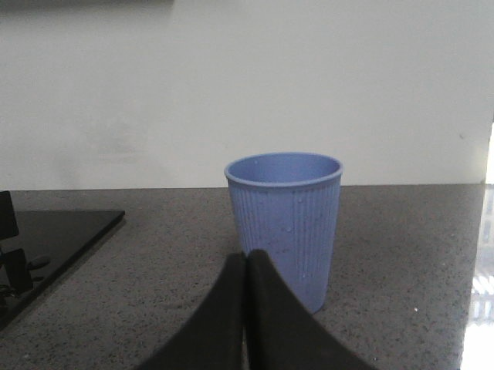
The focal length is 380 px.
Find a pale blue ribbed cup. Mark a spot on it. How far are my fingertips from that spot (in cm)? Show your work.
Where the fingertips would meet: pixel (252, 279), depth ≈ 11.7 cm
Pale blue ribbed cup: pixel (283, 193), depth ≈ 22.5 cm
Forward = object depth - fingertip depth = 22.5 - 11.7 = 10.8 cm
Right of the fingertips ≈ 1.9 cm
Down from the fingertips ≈ -2.2 cm
Distance = √(forward² + right² + down²) = √(10.8² + 1.9² + (-2.2)²) = 11.2 cm
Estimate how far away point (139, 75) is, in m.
0.530
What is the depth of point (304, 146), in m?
0.526
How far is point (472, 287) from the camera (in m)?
0.295
